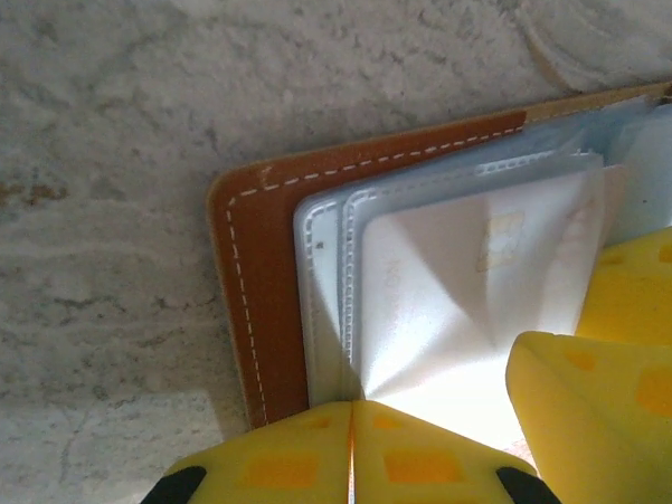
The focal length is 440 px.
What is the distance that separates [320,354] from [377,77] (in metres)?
0.047

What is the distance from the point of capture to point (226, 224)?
62mm

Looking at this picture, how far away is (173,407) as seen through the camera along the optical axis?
78mm

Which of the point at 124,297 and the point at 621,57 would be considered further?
the point at 621,57

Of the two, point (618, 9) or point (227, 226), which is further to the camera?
point (618, 9)

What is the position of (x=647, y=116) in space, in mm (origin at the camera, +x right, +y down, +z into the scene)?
(65, -28, 90)

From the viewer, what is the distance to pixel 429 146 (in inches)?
2.77

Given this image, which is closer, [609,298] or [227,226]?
[227,226]

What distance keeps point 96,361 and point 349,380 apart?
0.043 m

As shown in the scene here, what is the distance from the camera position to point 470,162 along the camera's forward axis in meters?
0.072

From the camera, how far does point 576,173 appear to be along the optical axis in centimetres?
7.9

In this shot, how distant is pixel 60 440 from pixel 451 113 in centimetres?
8.5

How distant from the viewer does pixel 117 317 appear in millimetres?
65

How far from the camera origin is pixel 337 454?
66mm

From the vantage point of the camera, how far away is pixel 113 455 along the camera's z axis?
0.077 meters

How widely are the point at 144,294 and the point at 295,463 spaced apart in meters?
0.034

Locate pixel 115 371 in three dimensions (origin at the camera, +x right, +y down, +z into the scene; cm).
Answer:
(-3.5, 1.9, 6.9)

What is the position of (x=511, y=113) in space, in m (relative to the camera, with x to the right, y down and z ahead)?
(0.031, -0.025, 0.077)

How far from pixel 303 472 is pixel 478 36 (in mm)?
73

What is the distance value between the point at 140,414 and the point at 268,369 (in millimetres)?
23

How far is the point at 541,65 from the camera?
8.0cm
